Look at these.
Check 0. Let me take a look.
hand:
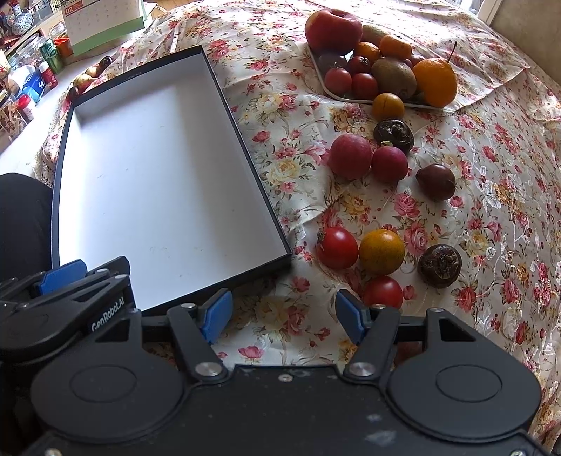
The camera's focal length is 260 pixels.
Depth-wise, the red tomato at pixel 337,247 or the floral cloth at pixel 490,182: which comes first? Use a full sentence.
Depth-wise, of the red tomato at pixel 337,247 and the floral cloth at pixel 490,182, the nearer is the red tomato.
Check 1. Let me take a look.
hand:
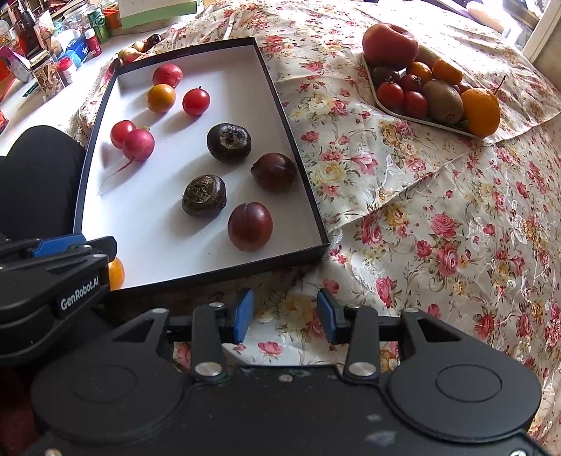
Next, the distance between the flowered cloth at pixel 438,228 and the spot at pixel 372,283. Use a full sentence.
The direct distance between the flowered cloth at pixel 438,228 and the spot at pixel 372,283 works out to 3.6 inches.
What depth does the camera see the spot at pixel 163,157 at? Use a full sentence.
The camera is separated from the spot at pixel 163,157 by 10.1 inches.
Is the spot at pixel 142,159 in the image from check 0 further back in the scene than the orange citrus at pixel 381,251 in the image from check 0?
yes
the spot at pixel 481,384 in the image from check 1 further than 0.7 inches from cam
yes
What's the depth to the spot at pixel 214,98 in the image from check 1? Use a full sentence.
The camera is separated from the spot at pixel 214,98 in the image from check 1 by 11.6 inches.
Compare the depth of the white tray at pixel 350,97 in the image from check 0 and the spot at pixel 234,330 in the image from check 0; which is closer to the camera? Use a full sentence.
Out of the white tray at pixel 350,97 in the image from check 0 and the spot at pixel 234,330 in the image from check 0, closest to the camera is the spot at pixel 234,330 in the image from check 0.
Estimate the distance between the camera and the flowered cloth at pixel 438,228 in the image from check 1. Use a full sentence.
From where the picture was taken, the flowered cloth at pixel 438,228 in the image from check 1 is about 8.9 inches away.
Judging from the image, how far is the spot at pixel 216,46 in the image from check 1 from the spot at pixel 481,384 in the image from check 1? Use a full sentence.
A string stretched from the spot at pixel 216,46 in the image from check 1 to the spot at pixel 481,384 in the image from check 1 would measure 16.8 inches.
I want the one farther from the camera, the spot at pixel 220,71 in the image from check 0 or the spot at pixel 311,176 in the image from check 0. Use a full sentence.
As for the spot at pixel 220,71 in the image from check 0 and the spot at pixel 311,176 in the image from check 0, the farther away is the spot at pixel 220,71 in the image from check 0.
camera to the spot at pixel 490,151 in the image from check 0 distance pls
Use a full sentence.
The spot at pixel 490,151 in the image from check 0 has a depth from the camera of 10.3 inches.
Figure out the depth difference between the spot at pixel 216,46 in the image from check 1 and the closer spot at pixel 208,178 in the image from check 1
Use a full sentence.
Behind the spot at pixel 208,178 in the image from check 1, at a greater camera distance, sits the spot at pixel 216,46 in the image from check 1, by 2.9 inches.
